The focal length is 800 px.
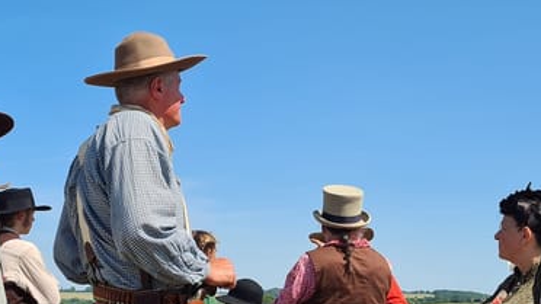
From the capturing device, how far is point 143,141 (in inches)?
122

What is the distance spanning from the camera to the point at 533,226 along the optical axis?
4.52 meters

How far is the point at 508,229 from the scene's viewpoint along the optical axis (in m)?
4.59

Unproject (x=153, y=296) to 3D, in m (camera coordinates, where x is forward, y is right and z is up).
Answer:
(2.99, -0.44, -0.54)

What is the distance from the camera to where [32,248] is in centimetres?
533

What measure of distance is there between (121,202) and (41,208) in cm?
305

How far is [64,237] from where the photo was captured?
3.51 metres

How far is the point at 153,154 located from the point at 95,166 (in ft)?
0.88

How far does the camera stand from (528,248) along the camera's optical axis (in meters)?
4.49

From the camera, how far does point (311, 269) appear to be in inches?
215

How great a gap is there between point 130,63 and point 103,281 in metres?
0.94

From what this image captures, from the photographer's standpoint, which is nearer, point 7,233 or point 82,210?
point 82,210

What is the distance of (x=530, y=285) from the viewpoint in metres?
4.28

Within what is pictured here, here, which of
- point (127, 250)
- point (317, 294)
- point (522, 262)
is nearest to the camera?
point (127, 250)

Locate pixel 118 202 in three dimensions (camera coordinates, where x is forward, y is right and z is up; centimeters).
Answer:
(296, -56, -19)

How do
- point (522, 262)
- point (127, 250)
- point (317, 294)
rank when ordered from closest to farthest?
point (127, 250) < point (522, 262) < point (317, 294)

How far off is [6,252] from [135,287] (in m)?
2.49

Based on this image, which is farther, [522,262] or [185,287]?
[522,262]

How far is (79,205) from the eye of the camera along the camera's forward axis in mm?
3247

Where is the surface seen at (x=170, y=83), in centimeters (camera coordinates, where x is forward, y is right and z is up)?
(346, -42, 29)

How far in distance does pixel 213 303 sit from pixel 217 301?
7 cm

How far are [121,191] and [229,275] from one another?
553 millimetres
